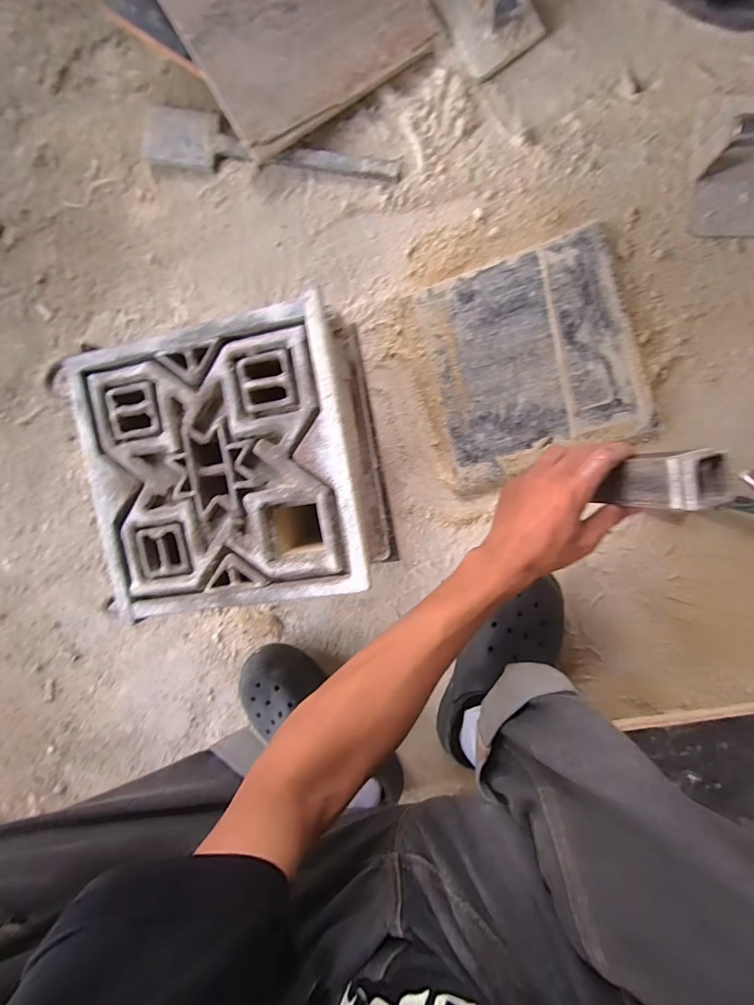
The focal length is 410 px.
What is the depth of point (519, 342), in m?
0.51
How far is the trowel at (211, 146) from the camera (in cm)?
51.7
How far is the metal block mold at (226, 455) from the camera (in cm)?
38.3
